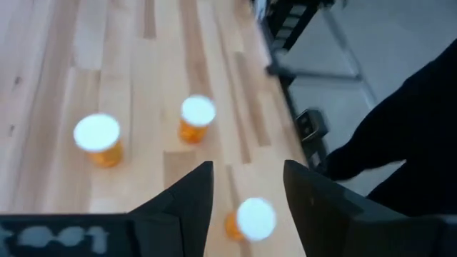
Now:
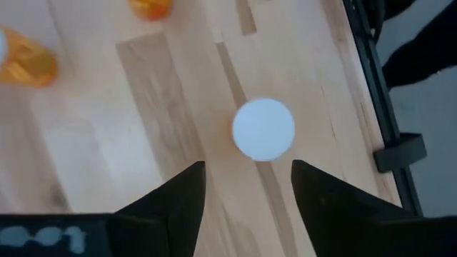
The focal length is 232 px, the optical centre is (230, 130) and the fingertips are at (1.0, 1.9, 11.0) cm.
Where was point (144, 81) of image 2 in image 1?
[175, 178]
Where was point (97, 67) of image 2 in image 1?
[146, 163]
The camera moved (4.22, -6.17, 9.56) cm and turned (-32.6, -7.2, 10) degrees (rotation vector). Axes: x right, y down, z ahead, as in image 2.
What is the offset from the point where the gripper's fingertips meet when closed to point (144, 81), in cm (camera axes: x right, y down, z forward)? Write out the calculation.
Match in image 1: (175, 178)
Lens distortion: small
Corrected for the turn = (175, 178) rotated by (32.6, 7.2, -10) degrees = (202, 49)
Shift in x = 202 − 144 = 58 px
Pixels from centre = 202 − 230 = -28 px
Depth = (focal length × move right − pixels from centre × move ahead) ÷ shift = (232 × 4.22 − (-28) × 9.56) ÷ 58 = (979.04 − (-267.68)) ÷ 58 = 1246.72 ÷ 58 = 21.5 cm
Right of the camera = (x − centre x) × depth ÷ focal length = (144 − 230) × 21.5 ÷ 232 = -8.0 cm
Down from the camera = (y − centre y) × depth ÷ focal length = (81 − 130) × 21.5 ÷ 232 = -4.5 cm
Offset = (right, down, depth) − fingertips = (-8.0, -4.5, 21.5) − (1.0, 1.9, 11.0) = (-9.0, -6.4, 10.5) cm
If I closed now, would that point be between the fingertips? no
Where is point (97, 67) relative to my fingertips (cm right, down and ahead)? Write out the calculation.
Match in image 1: (146, 163)
Lens distortion: small
Corrected for the turn = (146, 163) rotated by (32.6, 7.2, -10) degrees = (169, 39)
Shift in x = 169 − 97 = 72 px
Pixels from centre = 169 − 230 = -61 px
Depth = (focal length × move right − pixels from centre × move ahead) ÷ shift = (232 × 4.22 − (-61) × 9.56) ÷ 72 = (979.04 − (-583.16)) ÷ 72 = 1562.2 ÷ 72 = 21.7 cm
Right of the camera = (x − centre x) × depth ÷ focal length = (97 − 230) × 21.7 ÷ 232 = -12.4 cm
Down from the camera = (y − centre y) × depth ÷ focal length = (67 − 130) × 21.7 ÷ 232 = -5.9 cm
Offset = (right, down, depth) − fingertips = (-12.4, -5.9, 21.7) − (1.0, 1.9, 11.0) = (-13.4, -7.8, 10.7) cm
If I closed now, would that point be between the fingertips? no
